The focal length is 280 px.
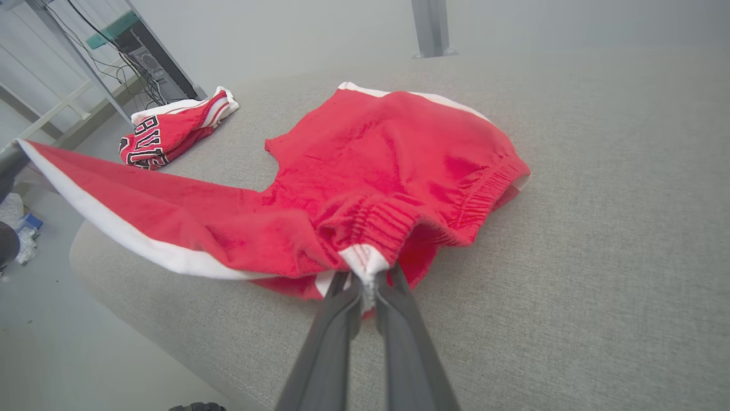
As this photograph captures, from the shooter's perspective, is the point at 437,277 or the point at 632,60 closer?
the point at 437,277

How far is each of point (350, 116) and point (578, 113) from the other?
8.76 inches

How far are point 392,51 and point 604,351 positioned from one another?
0.735m

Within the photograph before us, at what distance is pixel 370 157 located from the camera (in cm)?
26.2

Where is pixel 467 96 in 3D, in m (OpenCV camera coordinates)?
(0.118, -0.122, 0.319)

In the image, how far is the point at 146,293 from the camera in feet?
0.964

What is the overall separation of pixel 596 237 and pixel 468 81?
0.237 m

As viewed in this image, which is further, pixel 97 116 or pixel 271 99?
pixel 97 116

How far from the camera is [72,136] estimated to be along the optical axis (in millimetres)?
1823

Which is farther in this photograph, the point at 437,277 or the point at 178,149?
the point at 178,149

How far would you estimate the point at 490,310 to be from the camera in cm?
17.7

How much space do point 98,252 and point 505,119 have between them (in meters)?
0.528

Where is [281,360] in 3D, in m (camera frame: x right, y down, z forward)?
(-0.060, 0.113, 0.204)

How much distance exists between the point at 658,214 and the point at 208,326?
1.147ft

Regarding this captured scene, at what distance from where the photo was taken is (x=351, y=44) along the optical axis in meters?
0.736

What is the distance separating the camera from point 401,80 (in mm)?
390

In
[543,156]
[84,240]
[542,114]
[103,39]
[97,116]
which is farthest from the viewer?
[97,116]

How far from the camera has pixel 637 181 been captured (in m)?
0.196

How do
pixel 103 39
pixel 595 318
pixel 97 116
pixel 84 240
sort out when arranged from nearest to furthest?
pixel 595 318 → pixel 84 240 → pixel 103 39 → pixel 97 116

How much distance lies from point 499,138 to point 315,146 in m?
0.180

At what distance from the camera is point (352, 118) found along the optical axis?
311 millimetres

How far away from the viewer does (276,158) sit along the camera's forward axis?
0.332m

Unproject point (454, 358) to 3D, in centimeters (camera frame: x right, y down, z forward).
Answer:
(5.5, 9.3, 16.9)
